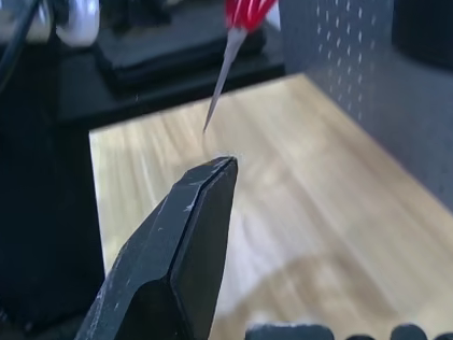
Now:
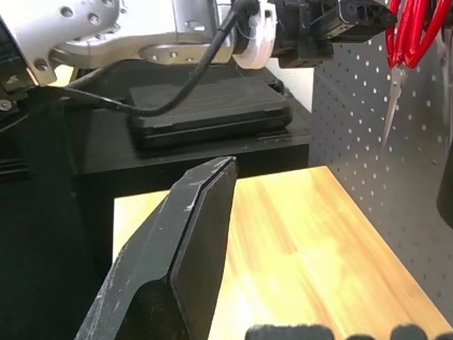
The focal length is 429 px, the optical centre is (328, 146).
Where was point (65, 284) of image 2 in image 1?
[68, 235]
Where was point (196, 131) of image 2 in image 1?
[168, 65]
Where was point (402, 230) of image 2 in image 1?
[384, 120]
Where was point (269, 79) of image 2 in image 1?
hidden
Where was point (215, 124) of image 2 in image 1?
[187, 54]
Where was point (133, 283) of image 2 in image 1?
on the gripper
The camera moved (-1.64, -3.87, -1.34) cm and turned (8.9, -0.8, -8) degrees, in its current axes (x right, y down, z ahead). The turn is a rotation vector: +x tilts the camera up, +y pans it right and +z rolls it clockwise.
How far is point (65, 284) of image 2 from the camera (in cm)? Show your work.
Same point in image 1: (68, 235)
Lens distortion: too large to triangulate
Depth by eye ≈ 82.3 cm
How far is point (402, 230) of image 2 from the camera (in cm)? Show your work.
Same point in image 1: (384, 120)
Lens distortion: small
With the camera's turn undone = (384, 120) rotated by (-8.9, 0.8, 8) degrees = (389, 195)
Disparity in y = 195 - 230 = -35 px
Pixels from centre = 195 - 146 = 49 px
Depth = (focal length · move down - pixels from centre · move ahead) / disparity = (429 · (-3.87) - 49 · (-1.34)) / (-35) = (-1660.23 - (-65.66)) / (-35) = -1594.57 / (-35) = 45.6 cm
